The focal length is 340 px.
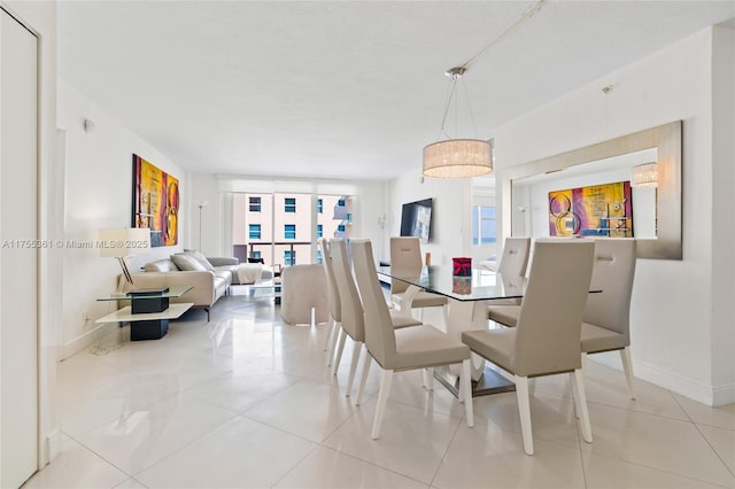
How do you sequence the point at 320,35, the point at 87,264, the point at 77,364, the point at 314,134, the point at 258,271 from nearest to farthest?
the point at 320,35 → the point at 77,364 → the point at 87,264 → the point at 314,134 → the point at 258,271

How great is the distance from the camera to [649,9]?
2.04m

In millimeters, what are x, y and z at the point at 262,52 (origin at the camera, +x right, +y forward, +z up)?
(-762, 2486, 1394)

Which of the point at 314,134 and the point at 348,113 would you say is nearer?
the point at 348,113

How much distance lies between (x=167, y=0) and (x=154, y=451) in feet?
7.95

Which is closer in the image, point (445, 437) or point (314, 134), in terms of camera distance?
point (445, 437)

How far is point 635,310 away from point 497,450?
1.84 m

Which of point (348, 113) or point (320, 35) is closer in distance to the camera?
point (320, 35)

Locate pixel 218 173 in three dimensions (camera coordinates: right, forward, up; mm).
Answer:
(-3169, 7309, 1505)

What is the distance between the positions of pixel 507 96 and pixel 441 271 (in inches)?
70.9

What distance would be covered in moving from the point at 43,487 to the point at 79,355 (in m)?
2.01

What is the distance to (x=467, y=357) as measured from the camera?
1.90m

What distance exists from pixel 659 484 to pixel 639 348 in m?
1.49

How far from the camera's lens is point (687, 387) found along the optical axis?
2311 mm

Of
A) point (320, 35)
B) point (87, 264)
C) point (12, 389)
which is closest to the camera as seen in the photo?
point (12, 389)

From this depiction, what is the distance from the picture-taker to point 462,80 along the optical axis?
297 cm

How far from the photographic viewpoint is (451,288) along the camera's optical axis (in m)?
2.22

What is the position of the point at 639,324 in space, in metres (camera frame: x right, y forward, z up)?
(2.11, 2.67, -0.62)

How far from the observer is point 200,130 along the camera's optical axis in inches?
171

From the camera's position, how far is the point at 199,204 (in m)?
7.27

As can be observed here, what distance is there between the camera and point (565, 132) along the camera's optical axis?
3.30 m

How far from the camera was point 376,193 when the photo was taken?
8.47 m

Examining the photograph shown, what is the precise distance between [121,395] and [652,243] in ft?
12.7
